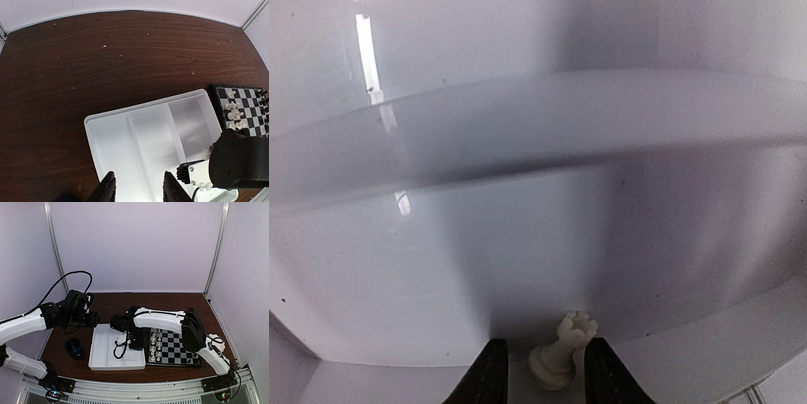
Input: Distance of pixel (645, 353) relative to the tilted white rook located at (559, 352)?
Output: ~3.7 centimetres.
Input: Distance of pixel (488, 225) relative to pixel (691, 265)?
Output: ~6.3 centimetres.
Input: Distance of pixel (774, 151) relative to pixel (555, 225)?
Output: ~6.4 centimetres.
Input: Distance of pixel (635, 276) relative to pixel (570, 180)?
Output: ~3.9 centimetres.
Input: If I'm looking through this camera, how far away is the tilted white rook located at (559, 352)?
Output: ~8.2 centimetres.
